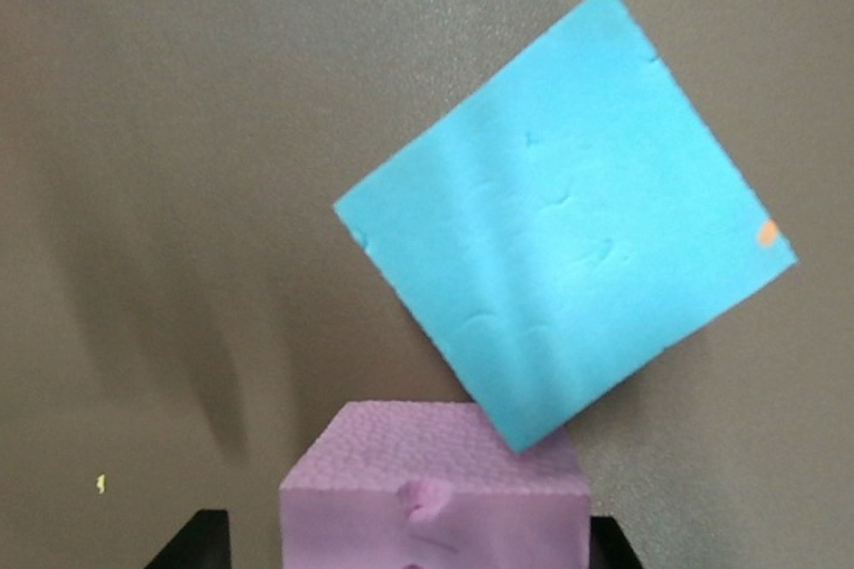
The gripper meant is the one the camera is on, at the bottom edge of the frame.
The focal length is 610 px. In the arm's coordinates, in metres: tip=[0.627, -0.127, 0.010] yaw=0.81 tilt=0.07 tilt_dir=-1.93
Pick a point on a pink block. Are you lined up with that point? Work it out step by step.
Pink block: pixel (433, 560)
Going straight down, the gripper lands at: (407, 546)
Error right in the image ≈ 0.012 m
Error up in the image ≈ 0.024 m (measured parallel to the ground, though from here the point appears below the landing spot)
Image right, in the arm's axes = (cos(yaw), sin(yaw)) = (cos(0.81), sin(0.81)) = (0.689, 0.724)
Image up, in the arm's axes = (-sin(yaw), cos(yaw)) = (-0.724, 0.689)
Move = error right × image right + error up × image up = 0.012 × (0.689, 0.724) + 0.024 × (-0.724, 0.689) = (-0.009, 0.025) m
Goal = tip + move = (0.627, -0.127) + (-0.009, 0.025) = (0.618, -0.102) m
Length of the move = √((-0.009)² + 0.025²) = 0.027 m
Lined up (within 0.02 m)? 0.027 ≥ 0.02, so no
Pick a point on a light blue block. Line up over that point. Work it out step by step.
Light blue block: pixel (567, 274)
Going straight down, the gripper lands at: (407, 546)
Error right in the image ≈ 0.037 m
Error up in the image ≈ 0.076 m
Image right, in the arm's axes = (cos(yaw), sin(yaw)) = (cos(0.81), sin(0.81)) = (0.689, 0.724)
Image up, in the arm's axes = (-sin(yaw), cos(yaw)) = (-0.724, 0.689)
Move = error right × image right + error up × image up = 0.037 × (0.689, 0.724) + 0.076 × (-0.724, 0.689) = (-0.030, 0.079) m
Goal = tip + move = (0.627, -0.127) + (-0.030, 0.079) = (0.597, -0.048) m
Length of the move = √((-0.030)² + 0.079²) = 0.085 m
Lined up before the move (within 0.02 m)? 0.085 ≥ 0.02, so no
